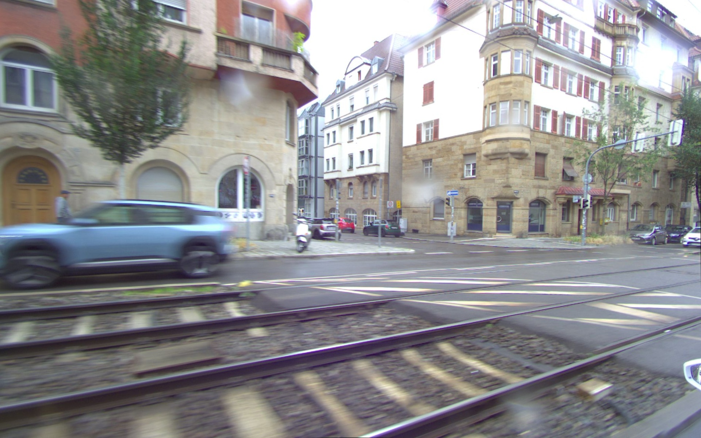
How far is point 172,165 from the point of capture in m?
14.3

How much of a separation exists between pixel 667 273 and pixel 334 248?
984cm

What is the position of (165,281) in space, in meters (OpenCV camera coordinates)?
(-3.41, 1.04, 6.51)

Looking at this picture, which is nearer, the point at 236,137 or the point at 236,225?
the point at 236,225

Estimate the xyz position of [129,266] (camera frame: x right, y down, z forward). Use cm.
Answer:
(-429, 83, 690)

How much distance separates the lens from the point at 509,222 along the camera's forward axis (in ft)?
85.7

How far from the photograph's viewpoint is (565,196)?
2887 cm

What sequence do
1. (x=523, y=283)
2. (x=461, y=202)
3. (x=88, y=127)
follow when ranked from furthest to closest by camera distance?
(x=461, y=202), (x=88, y=127), (x=523, y=283)

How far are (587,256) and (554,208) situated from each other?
51.6 ft

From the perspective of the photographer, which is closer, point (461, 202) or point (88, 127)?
point (88, 127)

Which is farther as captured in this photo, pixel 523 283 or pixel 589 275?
pixel 589 275

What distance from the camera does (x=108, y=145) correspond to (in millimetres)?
9908

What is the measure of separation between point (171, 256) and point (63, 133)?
8.70 metres

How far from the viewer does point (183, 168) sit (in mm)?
14226

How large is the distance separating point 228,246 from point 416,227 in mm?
26441

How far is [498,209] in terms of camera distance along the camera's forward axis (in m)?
31.7

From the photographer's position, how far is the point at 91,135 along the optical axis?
399 inches

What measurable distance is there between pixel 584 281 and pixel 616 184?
30072 millimetres

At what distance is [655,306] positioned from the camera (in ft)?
19.9

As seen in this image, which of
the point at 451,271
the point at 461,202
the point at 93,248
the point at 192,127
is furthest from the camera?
the point at 461,202

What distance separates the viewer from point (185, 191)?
1456 cm

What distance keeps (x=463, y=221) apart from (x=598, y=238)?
8880mm

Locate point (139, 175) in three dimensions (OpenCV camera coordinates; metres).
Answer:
(-8.23, -1.71, 13.86)
